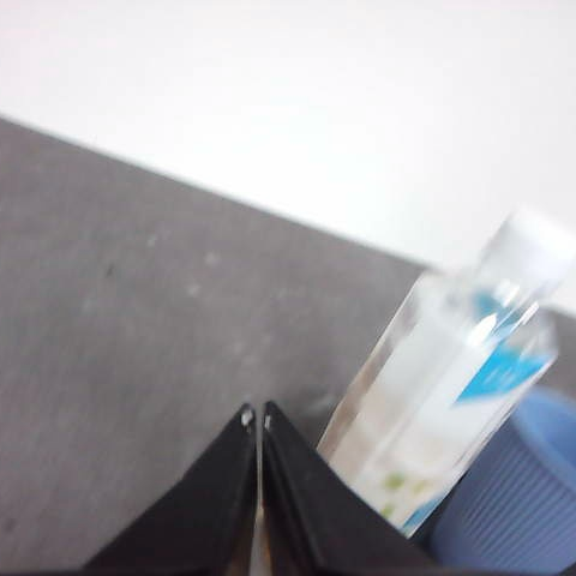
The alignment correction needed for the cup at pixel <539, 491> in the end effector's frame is 5.6 inches to the right and 5.0 inches down.
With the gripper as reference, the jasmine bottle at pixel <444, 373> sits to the right.
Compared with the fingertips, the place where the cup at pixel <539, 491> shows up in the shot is lower.
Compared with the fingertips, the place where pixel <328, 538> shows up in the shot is lower.
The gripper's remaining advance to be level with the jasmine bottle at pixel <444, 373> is 3.4 inches.
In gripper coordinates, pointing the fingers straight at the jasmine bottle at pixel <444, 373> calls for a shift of 2.8 inches to the right and 1.4 inches down.
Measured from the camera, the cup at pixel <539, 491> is 11.1 inches away.
